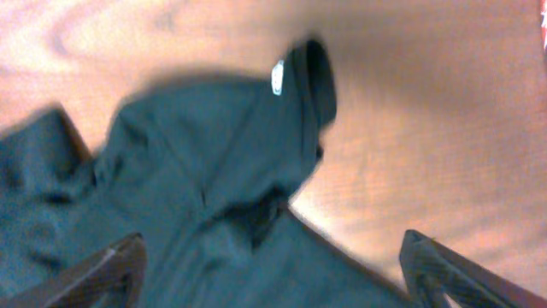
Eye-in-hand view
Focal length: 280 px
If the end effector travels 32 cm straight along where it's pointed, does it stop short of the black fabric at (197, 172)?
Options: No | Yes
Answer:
No
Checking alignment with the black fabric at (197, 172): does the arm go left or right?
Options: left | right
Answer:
left
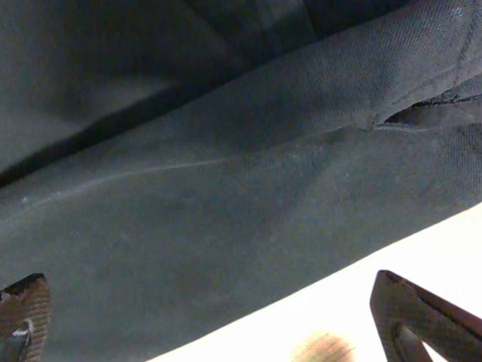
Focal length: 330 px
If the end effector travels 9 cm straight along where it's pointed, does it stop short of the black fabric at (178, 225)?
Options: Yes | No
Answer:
No
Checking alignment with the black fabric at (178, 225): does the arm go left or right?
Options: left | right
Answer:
left
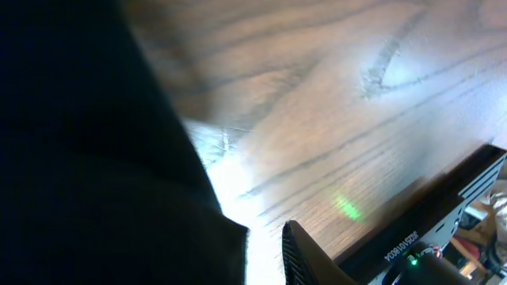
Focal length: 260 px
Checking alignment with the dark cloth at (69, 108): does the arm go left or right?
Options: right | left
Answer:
left
